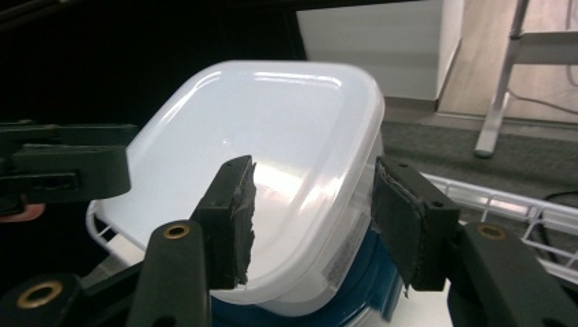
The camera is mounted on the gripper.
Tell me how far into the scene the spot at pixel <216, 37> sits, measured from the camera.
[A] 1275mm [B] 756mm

A

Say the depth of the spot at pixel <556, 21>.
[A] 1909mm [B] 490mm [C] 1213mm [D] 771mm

A

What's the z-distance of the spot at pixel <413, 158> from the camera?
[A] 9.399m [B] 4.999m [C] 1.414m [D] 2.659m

C

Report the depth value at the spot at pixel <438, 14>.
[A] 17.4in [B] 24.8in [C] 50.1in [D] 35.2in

C

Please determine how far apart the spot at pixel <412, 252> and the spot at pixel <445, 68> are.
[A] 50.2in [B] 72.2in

B

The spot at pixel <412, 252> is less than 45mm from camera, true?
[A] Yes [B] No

B

